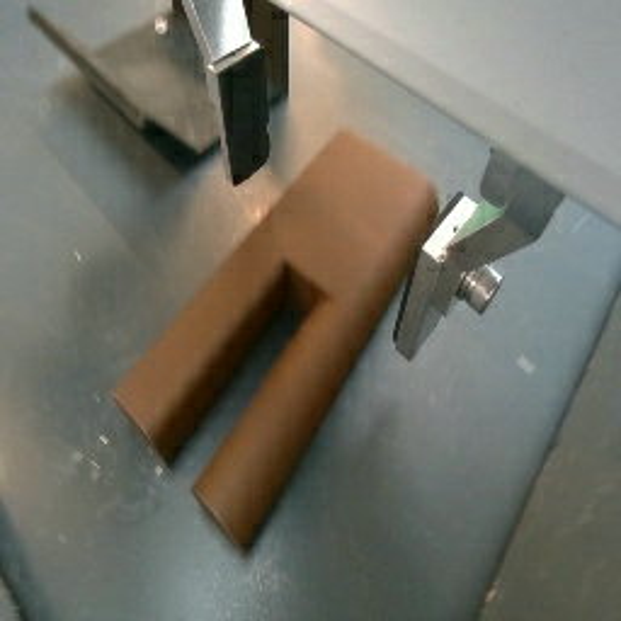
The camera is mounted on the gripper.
1. Estimate the camera's range to the point at (576,73). Report lengths in cm.
5.6 cm
2. How far does the camera sit from the point at (597,335)? Report lengths in cm.
17.9 cm
3. distance camera the point at (149,248)
Report lengths in cm.
19.3 cm
4. i need the depth for the point at (340,161)
Report lengths in cm.
19.1 cm
5. Give me the depth of the point at (571,335). Report lengths in cm.
17.8 cm
